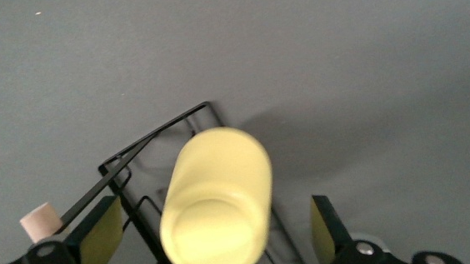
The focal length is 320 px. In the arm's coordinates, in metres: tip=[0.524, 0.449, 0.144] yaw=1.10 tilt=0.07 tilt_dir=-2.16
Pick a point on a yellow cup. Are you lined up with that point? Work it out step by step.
Yellow cup: pixel (214, 225)
Spot straight below the gripper: (213, 196)
Gap right in the picture ≈ 0.001 m
Gap up in the picture ≈ -0.017 m
Picture right, in the arm's axes = (cos(yaw), sin(yaw)) = (cos(1.10), sin(1.10)) = (0.454, 0.891)
Picture up, in the arm's axes = (-sin(yaw), cos(yaw)) = (-0.891, 0.454)
Move = gap right * picture right + gap up * picture up = 0.001 * (0.454, 0.891) + (-0.017) * (-0.891, 0.454) = (0.016, -0.007) m
Goal = tip + move = (0.524, 0.449) + (0.016, -0.007) = (0.540, 0.442) m
Length of the move = sqrt(0.016^2 + (-0.007)^2) = 0.017 m
Lined up (within 0.02 m)? 0.017 < 0.02, so yes
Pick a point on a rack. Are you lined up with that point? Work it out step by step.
Rack: pixel (116, 171)
Spot straight below the gripper: (213, 196)
Gap right in the picture ≈ -0.115 m
Gap up in the picture ≈ -0.036 m, after correcting for the viewing angle (in raw pixels, the point is above the landing spot)
Picture right, in the arm's axes = (cos(yaw), sin(yaw)) = (cos(1.10), sin(1.10)) = (0.454, 0.891)
Picture up, in the arm's axes = (-sin(yaw), cos(yaw)) = (-0.891, 0.454)
Move = gap right * picture right + gap up * picture up = -0.115 * (0.454, 0.891) + (-0.036) * (-0.891, 0.454) = (-0.020, -0.119) m
Goal = tip + move = (0.524, 0.449) + (-0.020, -0.119) = (0.504, 0.330) m
Length of the move = sqrt((-0.020)^2 + (-0.119)^2) = 0.121 m
Lined up (within 0.02 m)? 0.121 >= 0.02, so no
